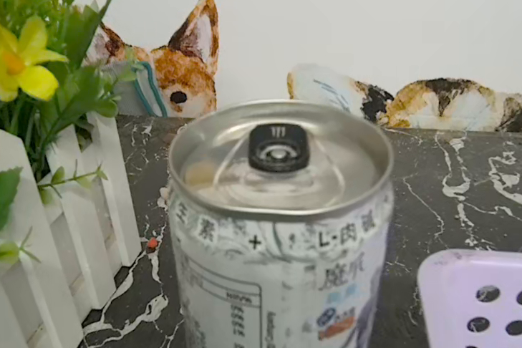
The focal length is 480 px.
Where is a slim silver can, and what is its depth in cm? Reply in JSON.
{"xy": [278, 206], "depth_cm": 10.2}
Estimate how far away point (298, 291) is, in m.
0.106
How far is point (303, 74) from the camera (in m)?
0.466
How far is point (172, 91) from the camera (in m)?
0.498
